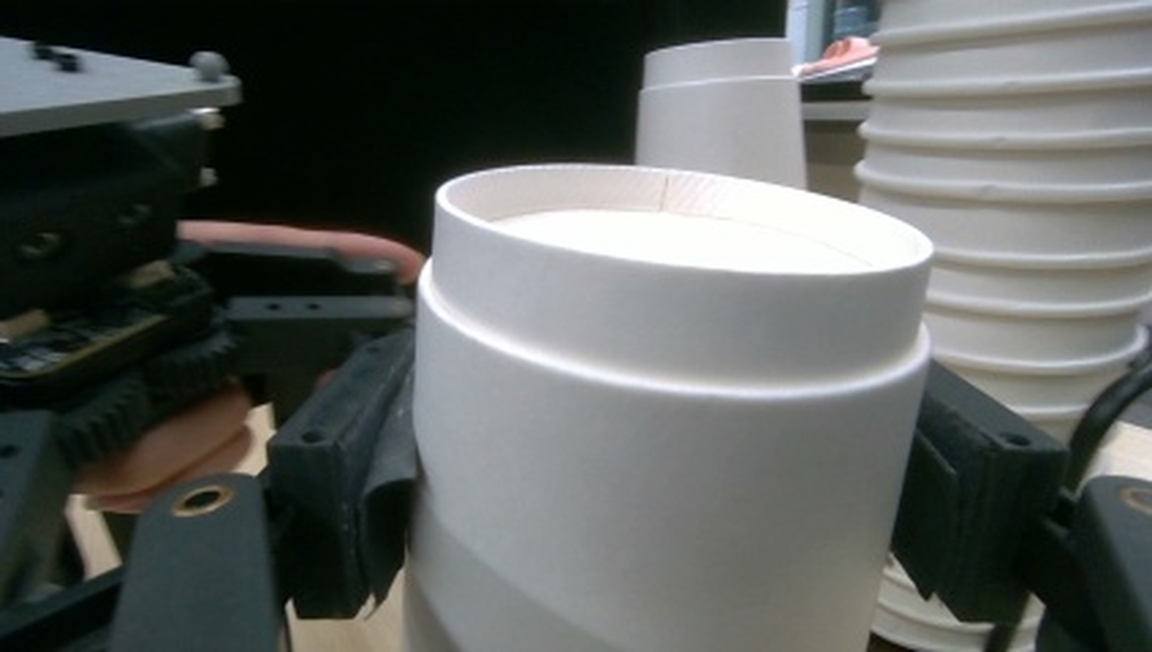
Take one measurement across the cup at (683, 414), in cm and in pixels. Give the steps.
True span: about 5.7 cm
Opposite edges: (413, 404), (913, 423)
Span in pixels = sqrt((913 - 413)^2 + (423 - 404)^2) = 500 px
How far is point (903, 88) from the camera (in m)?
0.17
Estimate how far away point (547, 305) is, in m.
0.06
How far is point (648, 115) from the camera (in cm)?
24.9
